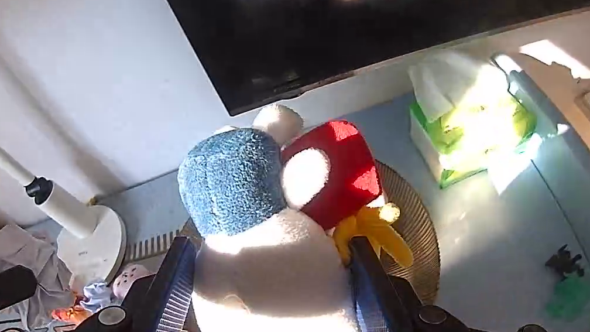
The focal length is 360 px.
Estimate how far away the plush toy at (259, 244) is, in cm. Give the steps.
True size ≈ 4.1 cm
Edges: (198, 257), (324, 231)
Apparent size = √((324 - 198)² + (257 - 231)²) = 129 px
Distance from the camera = focal length · true size / apparent size = 360 · 4.1 / 129 = 11.4 cm
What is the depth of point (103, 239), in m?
0.481
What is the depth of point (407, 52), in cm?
30.2
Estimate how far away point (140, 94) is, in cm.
42.3
